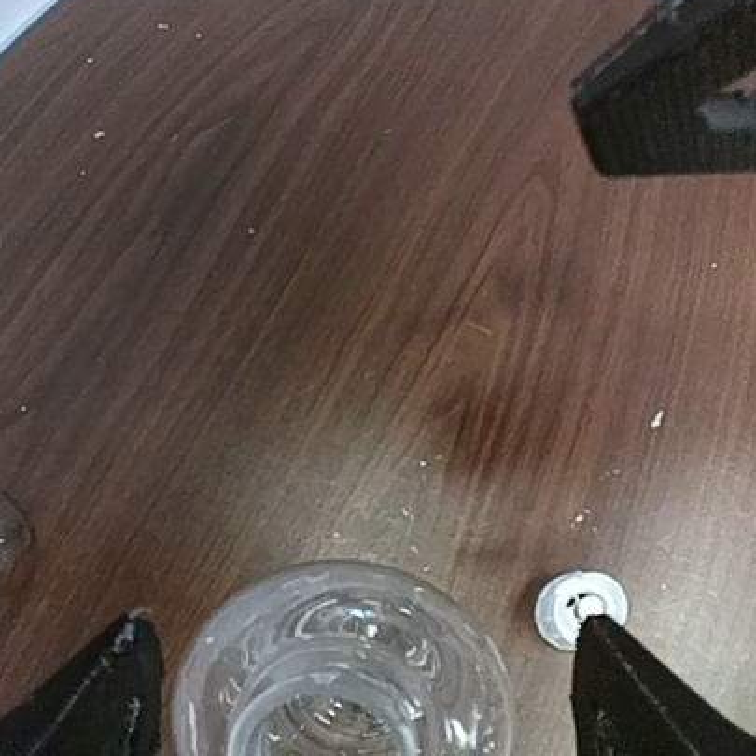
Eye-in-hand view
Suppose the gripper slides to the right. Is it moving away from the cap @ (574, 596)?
No.
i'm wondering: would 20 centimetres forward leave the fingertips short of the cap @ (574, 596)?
No.
